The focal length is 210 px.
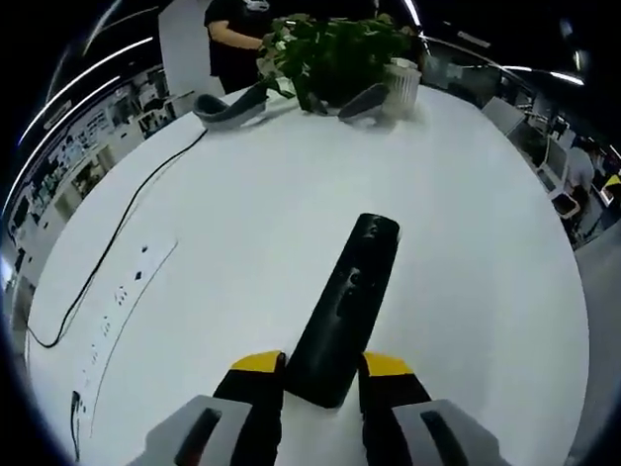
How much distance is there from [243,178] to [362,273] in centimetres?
19.0

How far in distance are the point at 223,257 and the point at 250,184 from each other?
10.4cm

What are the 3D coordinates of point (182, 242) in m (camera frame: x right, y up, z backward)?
(-0.136, -0.008, -0.191)

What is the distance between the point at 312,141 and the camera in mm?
305

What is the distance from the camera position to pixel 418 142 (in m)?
0.31

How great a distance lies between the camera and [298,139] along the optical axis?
31.5 centimetres

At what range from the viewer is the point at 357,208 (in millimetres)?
205

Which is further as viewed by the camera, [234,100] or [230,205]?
[234,100]

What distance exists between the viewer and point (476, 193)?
0.728ft

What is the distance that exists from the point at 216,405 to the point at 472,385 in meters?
0.17

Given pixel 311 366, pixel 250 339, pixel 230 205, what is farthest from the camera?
pixel 230 205

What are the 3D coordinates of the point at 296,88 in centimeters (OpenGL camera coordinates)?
(-3.3, 29.1, -34.7)

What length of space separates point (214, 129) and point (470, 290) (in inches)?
19.67

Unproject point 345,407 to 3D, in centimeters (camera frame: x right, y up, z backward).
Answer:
(2.1, -10.9, -9.7)

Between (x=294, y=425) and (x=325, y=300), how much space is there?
9.1 cm

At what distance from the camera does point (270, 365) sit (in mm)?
78

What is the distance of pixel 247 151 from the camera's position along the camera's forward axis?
0.983 feet

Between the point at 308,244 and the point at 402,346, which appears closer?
the point at 402,346

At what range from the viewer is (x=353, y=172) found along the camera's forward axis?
0.806 ft

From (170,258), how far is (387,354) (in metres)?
0.21

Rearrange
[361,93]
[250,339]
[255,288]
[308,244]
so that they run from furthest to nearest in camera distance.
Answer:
1. [361,93]
2. [308,244]
3. [255,288]
4. [250,339]

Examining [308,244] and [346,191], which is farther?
[346,191]

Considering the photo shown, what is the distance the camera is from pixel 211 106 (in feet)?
1.20
